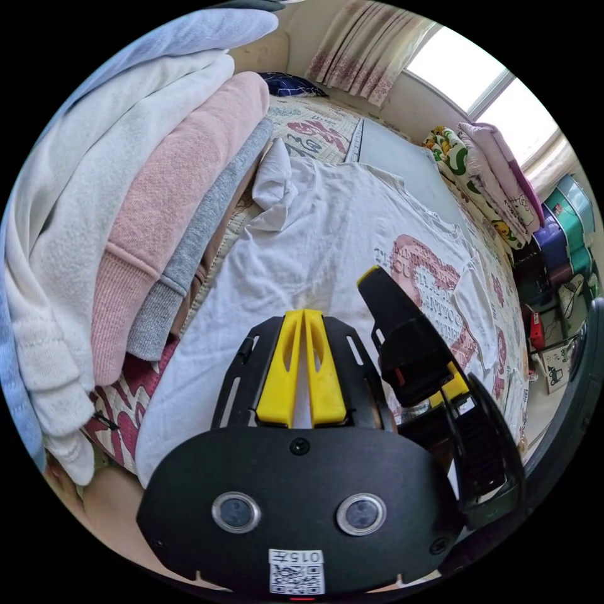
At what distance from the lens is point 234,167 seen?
0.178 meters

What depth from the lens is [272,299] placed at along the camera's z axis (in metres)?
0.221

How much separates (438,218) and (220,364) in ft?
2.046

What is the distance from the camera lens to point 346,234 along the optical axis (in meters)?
0.262

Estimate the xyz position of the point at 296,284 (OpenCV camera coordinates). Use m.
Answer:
(-0.010, -0.031, 0.234)

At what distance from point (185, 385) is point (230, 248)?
0.180 meters

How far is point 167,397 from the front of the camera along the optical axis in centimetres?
14.4

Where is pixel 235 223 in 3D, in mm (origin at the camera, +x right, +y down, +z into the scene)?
(-109, -135, 253)

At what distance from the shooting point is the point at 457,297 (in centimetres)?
31.0

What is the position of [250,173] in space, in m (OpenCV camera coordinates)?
(-0.096, -0.243, 0.257)

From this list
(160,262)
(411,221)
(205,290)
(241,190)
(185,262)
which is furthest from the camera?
(411,221)

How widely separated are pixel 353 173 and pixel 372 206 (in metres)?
0.115

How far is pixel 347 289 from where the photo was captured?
232 mm

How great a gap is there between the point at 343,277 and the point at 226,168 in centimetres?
21.4

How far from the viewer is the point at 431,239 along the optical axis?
1.129 ft

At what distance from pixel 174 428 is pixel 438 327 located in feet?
1.374

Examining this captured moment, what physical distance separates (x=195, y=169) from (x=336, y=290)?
0.205 metres

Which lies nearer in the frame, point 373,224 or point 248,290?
point 248,290

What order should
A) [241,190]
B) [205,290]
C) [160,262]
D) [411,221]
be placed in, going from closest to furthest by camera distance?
[160,262], [205,290], [241,190], [411,221]

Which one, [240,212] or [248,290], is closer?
[248,290]

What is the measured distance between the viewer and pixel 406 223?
0.329m

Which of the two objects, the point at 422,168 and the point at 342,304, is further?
the point at 422,168

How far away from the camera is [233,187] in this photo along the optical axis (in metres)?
0.189
